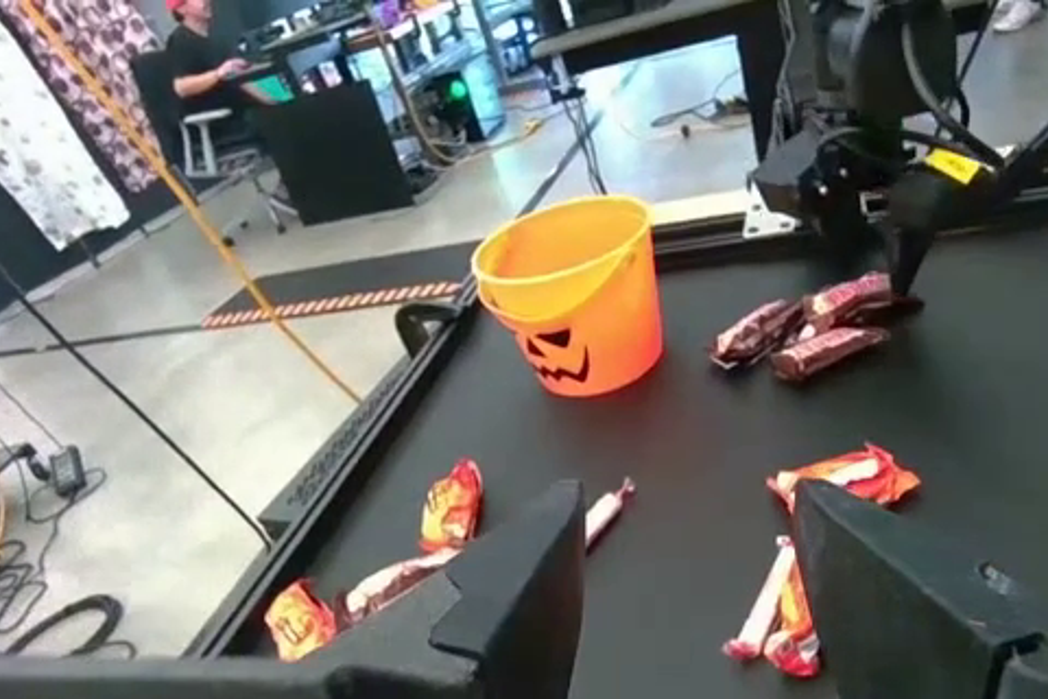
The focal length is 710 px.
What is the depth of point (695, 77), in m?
4.473
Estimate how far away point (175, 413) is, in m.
2.806
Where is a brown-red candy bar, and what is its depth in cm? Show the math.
Location: (817, 352)
Edges: (775, 372), (878, 329)
Size in the image = sqrt((878 - 775)^2 + (372 - 329)^2) = 112 px
Real size: about 8.4 cm
Distance from the camera = focal length * real size / size in the image = 710 * 8.4 / 112 = 53.2 cm
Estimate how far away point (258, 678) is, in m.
0.034
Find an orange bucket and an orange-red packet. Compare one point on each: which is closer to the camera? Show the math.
Orange bucket: pixel (573, 313), depth: about 51.7 cm
Orange-red packet: pixel (865, 470), depth: about 40.5 cm
Depths: 40.5 < 51.7
Closer: orange-red packet
